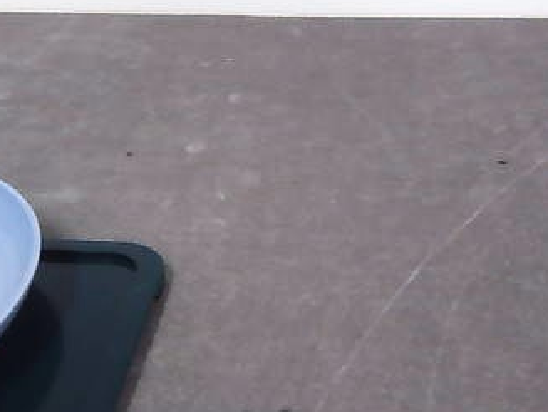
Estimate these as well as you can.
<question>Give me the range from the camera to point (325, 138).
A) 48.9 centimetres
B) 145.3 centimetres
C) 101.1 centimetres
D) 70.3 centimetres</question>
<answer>A</answer>
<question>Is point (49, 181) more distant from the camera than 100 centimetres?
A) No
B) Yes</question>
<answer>A</answer>
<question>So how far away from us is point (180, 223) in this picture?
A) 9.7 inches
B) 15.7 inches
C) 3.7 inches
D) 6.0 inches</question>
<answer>B</answer>
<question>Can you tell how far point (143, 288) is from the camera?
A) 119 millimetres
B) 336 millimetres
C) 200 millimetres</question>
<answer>B</answer>
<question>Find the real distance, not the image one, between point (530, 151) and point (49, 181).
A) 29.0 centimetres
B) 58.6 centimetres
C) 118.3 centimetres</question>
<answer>A</answer>
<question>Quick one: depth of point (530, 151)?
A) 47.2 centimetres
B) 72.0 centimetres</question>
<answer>A</answer>
